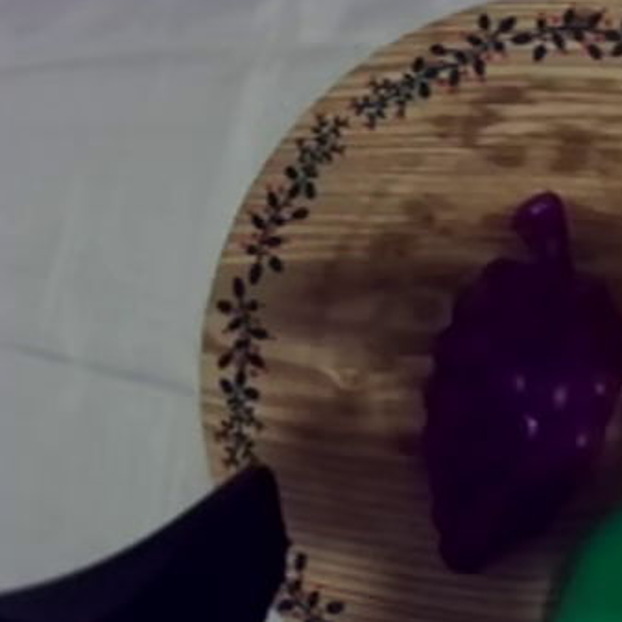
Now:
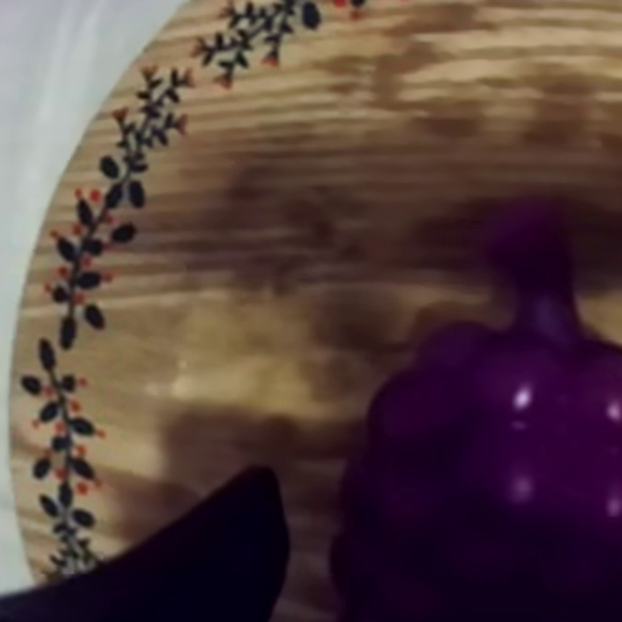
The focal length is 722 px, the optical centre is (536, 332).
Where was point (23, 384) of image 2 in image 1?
[218, 306]
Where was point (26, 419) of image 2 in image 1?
[217, 329]
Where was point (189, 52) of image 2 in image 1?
[346, 106]
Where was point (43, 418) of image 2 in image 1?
[230, 327]
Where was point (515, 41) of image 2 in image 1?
[547, 110]
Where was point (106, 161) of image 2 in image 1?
[289, 169]
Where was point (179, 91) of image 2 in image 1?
[340, 129]
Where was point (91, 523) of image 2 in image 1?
[256, 396]
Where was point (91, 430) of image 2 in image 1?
[265, 336]
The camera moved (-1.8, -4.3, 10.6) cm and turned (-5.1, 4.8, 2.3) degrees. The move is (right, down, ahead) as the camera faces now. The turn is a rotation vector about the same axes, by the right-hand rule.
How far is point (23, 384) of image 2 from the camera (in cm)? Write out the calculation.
Same point in image 1: (218, 306)
Lens distortion: too large to triangulate
Estimated depth: about 15.5 cm
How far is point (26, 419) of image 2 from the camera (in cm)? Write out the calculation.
Same point in image 1: (217, 329)
Lens distortion: too large to triangulate
Estimated depth: about 15.5 cm
